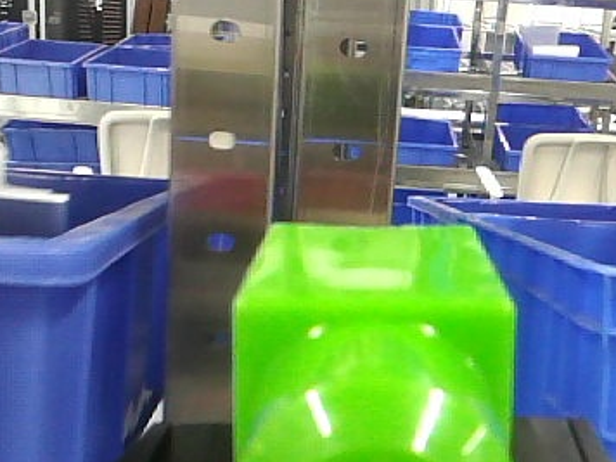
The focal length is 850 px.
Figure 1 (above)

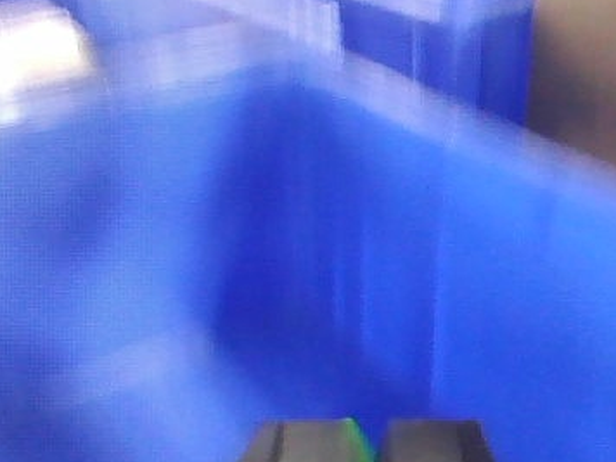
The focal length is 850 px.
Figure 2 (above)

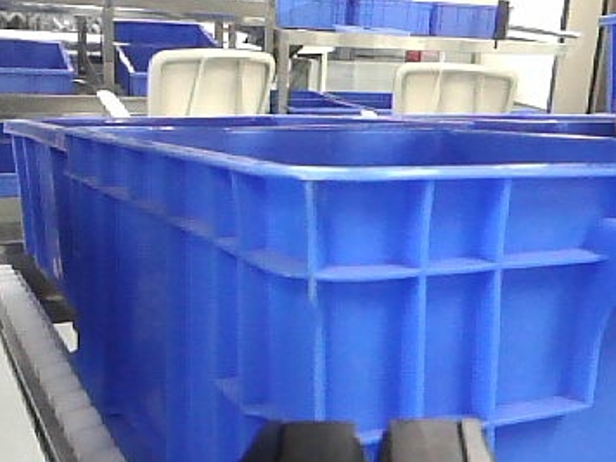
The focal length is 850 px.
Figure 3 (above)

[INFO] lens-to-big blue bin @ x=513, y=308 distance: 0.273 m
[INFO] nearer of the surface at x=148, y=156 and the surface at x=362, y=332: The surface at x=362, y=332
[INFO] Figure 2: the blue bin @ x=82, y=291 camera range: 0.447 m
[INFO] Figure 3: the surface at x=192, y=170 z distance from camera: 0.322 m
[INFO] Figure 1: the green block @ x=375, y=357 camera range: 0.085 m
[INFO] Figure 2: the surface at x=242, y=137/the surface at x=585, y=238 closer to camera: The surface at x=585, y=238
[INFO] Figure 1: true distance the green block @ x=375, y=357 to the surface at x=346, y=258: 0.019 m
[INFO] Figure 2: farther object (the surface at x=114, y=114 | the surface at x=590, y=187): The surface at x=114, y=114
